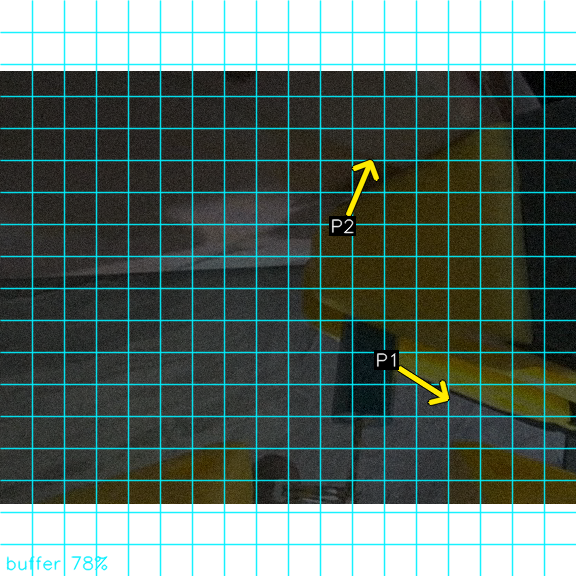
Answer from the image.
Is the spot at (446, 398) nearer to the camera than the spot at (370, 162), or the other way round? The spot at (370, 162)
